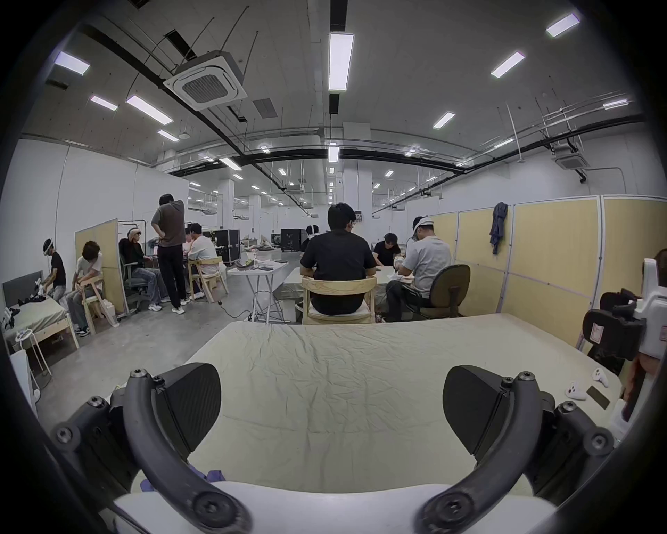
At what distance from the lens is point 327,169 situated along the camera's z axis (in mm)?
7162

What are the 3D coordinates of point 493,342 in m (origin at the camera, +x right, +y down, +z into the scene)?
(0.850, 0.396, 0.777)

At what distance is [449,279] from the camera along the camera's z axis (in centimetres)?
134.2

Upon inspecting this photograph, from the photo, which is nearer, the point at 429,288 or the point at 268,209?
the point at 429,288

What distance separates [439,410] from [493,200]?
25.730ft

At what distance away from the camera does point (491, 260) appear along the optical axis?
5.506 ft

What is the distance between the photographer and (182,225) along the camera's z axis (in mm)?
2112

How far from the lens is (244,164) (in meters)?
5.651

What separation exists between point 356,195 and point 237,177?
4.893 meters

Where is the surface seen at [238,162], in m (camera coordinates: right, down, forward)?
(-3.157, -3.519, 5.481)

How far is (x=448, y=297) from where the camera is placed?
139.3 centimetres

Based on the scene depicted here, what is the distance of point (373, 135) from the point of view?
6.316 metres

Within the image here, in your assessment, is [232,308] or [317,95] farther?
[317,95]

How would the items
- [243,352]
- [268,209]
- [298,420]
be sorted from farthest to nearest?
[268,209] > [243,352] > [298,420]

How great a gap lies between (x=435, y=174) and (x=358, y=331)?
911.8 cm

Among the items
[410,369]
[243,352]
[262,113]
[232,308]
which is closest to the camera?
[410,369]

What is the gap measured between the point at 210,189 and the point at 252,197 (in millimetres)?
1950

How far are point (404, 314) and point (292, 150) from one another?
5897 millimetres

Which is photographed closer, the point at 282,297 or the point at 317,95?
the point at 282,297

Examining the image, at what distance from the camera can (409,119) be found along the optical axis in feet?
17.472

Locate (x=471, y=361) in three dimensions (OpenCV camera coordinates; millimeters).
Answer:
(609, 413, 673)

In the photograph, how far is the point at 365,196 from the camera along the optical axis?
21.256ft

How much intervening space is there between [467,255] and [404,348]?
1939 mm
